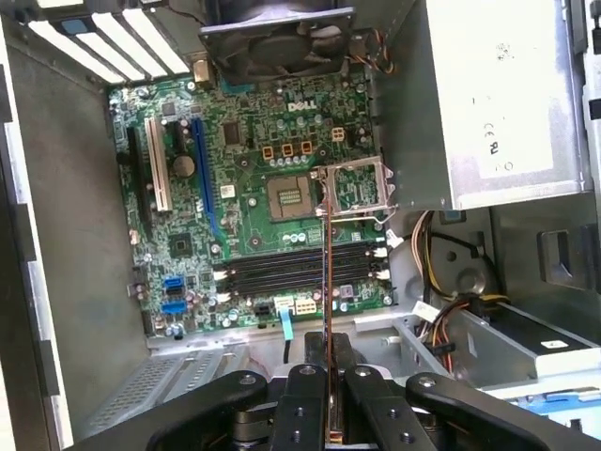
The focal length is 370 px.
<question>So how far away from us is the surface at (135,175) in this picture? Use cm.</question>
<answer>about 34.9 cm</answer>
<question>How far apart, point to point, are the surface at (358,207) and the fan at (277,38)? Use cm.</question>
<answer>about 16.0 cm</answer>
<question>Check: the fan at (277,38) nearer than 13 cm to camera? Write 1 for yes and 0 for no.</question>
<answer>0</answer>
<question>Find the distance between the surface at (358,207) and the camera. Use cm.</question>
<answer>about 33.9 cm</answer>
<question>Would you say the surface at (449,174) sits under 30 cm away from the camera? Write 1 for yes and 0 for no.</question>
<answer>1</answer>
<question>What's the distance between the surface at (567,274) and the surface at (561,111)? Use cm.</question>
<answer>about 9.5 cm</answer>
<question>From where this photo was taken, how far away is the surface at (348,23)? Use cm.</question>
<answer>about 22.0 cm</answer>
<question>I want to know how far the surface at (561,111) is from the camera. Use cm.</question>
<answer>about 21.1 cm</answer>
